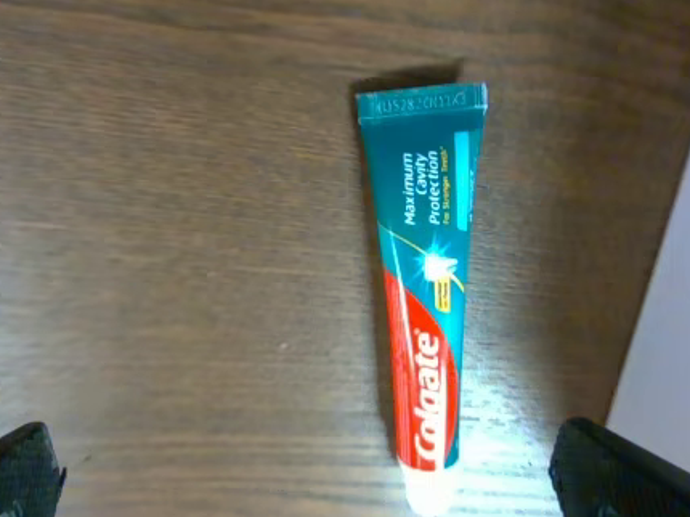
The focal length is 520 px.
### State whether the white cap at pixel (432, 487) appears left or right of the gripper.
right

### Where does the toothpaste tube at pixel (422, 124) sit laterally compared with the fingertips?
3.1 cm to the right

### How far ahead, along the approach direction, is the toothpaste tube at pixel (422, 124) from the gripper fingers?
7.4 cm

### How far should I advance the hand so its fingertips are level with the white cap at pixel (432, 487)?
5.7 cm

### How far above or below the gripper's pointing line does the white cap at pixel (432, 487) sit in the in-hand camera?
7.6 cm down

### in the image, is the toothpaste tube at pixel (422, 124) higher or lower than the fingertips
higher

